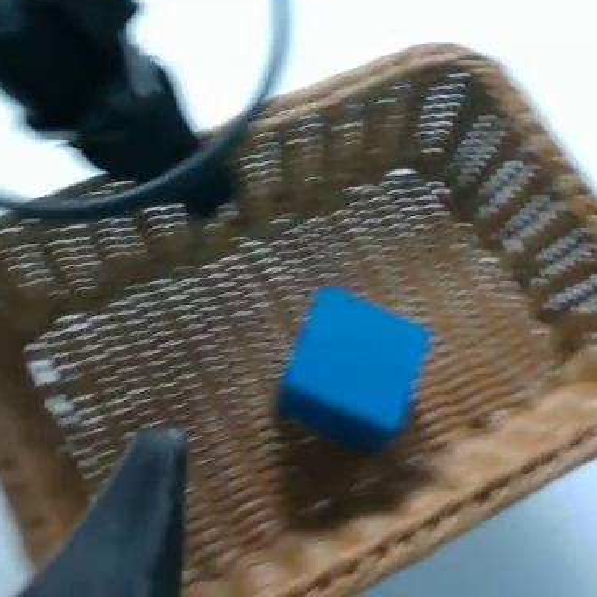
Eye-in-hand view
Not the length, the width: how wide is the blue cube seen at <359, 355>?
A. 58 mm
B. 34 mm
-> A. 58 mm
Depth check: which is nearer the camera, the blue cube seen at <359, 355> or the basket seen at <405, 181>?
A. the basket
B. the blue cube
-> B. the blue cube
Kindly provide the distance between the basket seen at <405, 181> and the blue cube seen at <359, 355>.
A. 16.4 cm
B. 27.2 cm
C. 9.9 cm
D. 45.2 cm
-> A. 16.4 cm
